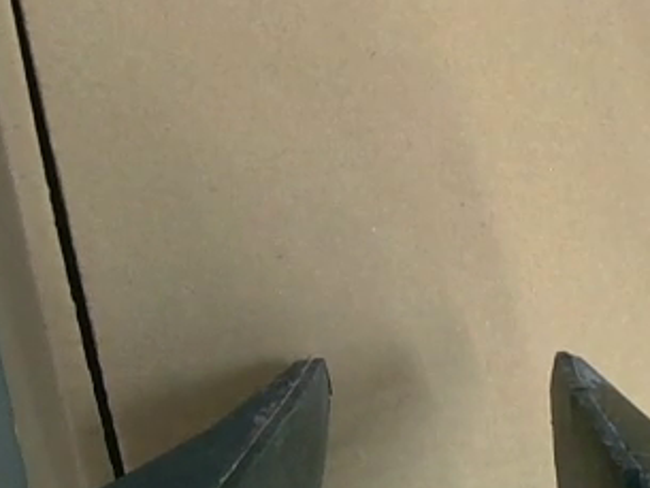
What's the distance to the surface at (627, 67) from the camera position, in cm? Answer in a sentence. Along the camera's viewing axis, the surface at (627, 67) is 20.0 cm out.
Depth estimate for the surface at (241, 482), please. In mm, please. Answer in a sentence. The distance between the lens and the surface at (241, 482) is 95 mm.
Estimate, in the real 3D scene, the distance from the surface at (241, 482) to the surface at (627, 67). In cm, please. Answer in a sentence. In the real scene, the surface at (241, 482) and the surface at (627, 67) are separated by 15.2 cm, point to point.
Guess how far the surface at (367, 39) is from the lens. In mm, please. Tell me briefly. The surface at (367, 39) is at a depth of 166 mm.
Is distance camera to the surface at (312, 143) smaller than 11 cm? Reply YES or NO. NO
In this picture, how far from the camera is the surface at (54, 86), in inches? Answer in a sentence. Along the camera's viewing axis, the surface at (54, 86) is 5.4 in out.
